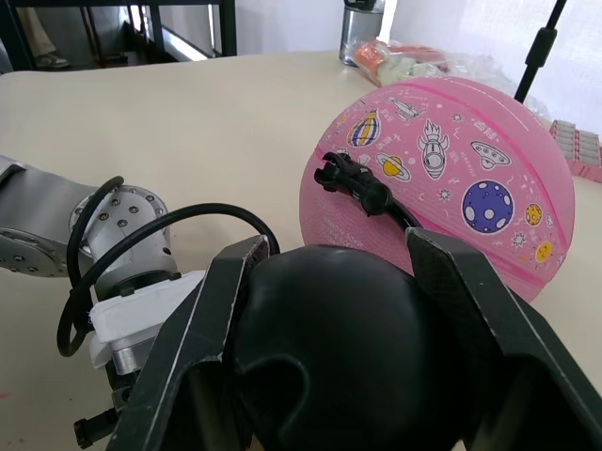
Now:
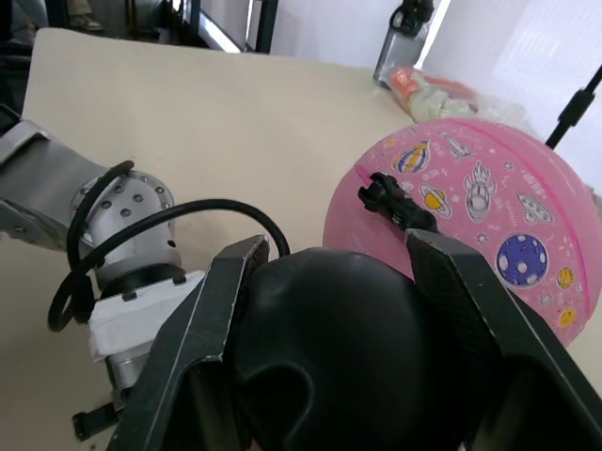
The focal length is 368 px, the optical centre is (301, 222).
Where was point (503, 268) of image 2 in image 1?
[471, 218]
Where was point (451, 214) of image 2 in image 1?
[410, 177]
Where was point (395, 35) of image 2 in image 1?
[352, 11]
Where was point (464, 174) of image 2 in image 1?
[416, 135]
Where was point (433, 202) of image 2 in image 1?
[391, 169]
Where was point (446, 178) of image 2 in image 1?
[399, 143]
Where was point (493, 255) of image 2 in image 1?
[458, 208]
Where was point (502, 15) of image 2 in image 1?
out of view
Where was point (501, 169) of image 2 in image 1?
[452, 122]
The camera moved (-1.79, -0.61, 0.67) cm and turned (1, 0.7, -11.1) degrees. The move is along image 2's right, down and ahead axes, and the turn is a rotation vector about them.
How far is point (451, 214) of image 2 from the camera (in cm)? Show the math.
Same point in image 1: (410, 177)
Lens distortion: small
With the camera's turn undone = (410, 177) rotated by (-1, -0.7, 11.1) degrees = (411, 205)
Parallax in x = 411 - 451 = -40 px
Pixels from centre = 411 - 301 = 110 px
Depth = (focal length * move right - pixels from centre * move ahead) / parallax = (368 * (-1.79) - 110 * 0.67) / (-40) = (-658.72 - 73.7) / (-40) = -732.42 / (-40) = 18.3 cm
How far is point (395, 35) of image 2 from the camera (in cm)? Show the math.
Same point in image 1: (352, 11)
Lens distortion: small
With the camera's turn undone = (352, 11) rotated by (-1, -0.7, 11.1) degrees = (386, 33)
Parallax in x = 386 - 395 = -9 px, too small to triangulate
Depth by eye ~ 78.4 cm
